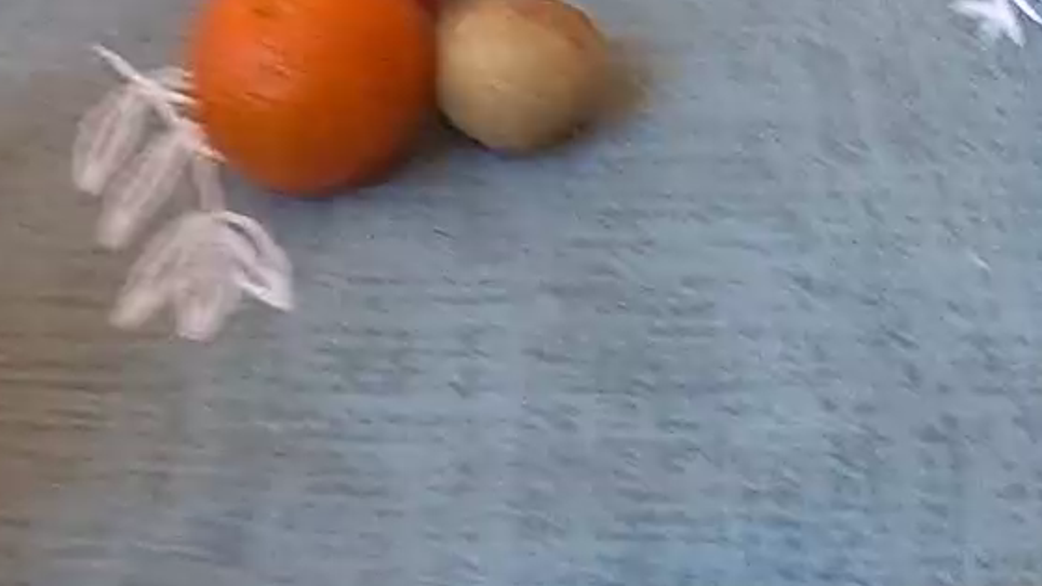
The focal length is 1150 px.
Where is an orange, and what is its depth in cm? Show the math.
Pixel: (313, 51)
Edge pixels: (192, 71), (434, 71)
Apparent size = 434 - 192 = 242 px
Real size ≈ 3.7 cm
Distance from the camera = focal length × real size / apparent size = 1150 × 3.7 / 242 = 17.6 cm
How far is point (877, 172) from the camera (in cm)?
17.2
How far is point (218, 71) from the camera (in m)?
0.17
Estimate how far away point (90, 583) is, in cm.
14.4
